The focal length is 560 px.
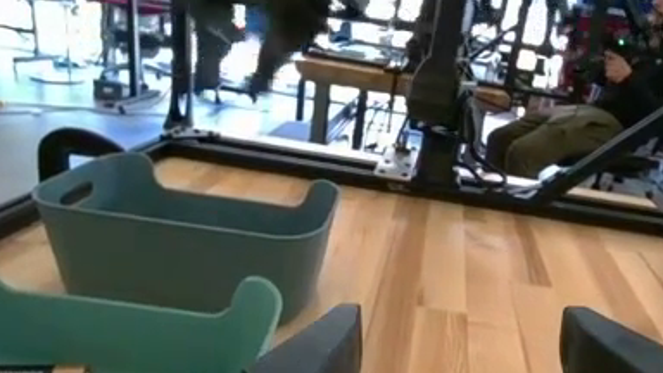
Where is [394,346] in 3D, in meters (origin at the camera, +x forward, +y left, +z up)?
(0.408, -0.047, -0.119)

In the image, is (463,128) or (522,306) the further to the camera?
(463,128)

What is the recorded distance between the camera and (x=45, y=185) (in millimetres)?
428

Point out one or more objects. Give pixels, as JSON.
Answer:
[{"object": "person", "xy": [637, 68]}]

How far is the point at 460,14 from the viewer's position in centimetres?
67.5

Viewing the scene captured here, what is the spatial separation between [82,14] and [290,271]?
4156 millimetres

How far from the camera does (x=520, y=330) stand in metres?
0.440

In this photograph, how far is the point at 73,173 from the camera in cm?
46.3

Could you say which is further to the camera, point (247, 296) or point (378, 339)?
point (378, 339)

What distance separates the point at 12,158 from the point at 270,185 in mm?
2832

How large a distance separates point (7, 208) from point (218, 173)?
0.866ft

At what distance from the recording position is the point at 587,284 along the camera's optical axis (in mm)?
534

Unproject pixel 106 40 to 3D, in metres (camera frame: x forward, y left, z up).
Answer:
(4.016, 1.449, 0.942)

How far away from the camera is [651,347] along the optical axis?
0.076 meters

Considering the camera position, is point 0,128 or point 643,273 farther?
point 0,128

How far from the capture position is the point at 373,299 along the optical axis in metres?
0.473

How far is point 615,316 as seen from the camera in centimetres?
47.5

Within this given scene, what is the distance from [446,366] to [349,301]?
0.109 m
